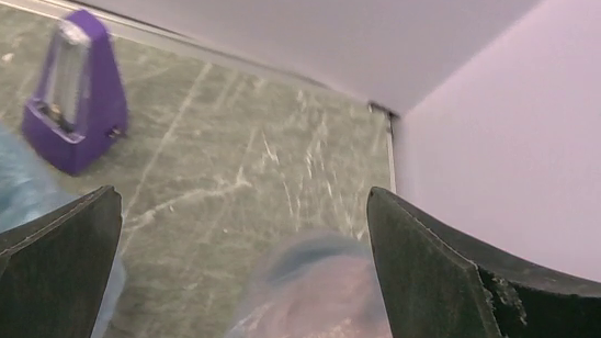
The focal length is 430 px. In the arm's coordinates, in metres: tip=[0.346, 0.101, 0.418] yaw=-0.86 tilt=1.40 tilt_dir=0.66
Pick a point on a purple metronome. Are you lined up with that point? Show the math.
Purple metronome: at (74, 93)
Where the gripper would land, going straight down: (152, 327)
Error right in the picture ≈ -0.119 m
Error up in the picture ≈ 0.212 m
Picture right, in the arm's axes = (cos(yaw), sin(yaw)) = (cos(-0.86), sin(-0.86)) = (0.652, -0.758)
Picture up, in the arm's axes = (-sin(yaw), cos(yaw)) = (0.758, 0.652)
Move = error right × picture right + error up × picture up = -0.119 × (0.652, -0.758) + 0.212 × (0.758, 0.652) = (0.083, 0.228) m
Target = tip + move = (0.346, 0.101) + (0.083, 0.228) = (0.429, 0.329) m
Distance to move = √(0.083² + 0.228²) = 0.243 m
Lined up (within 0.02 m)? 0.243 ≥ 0.02, so no
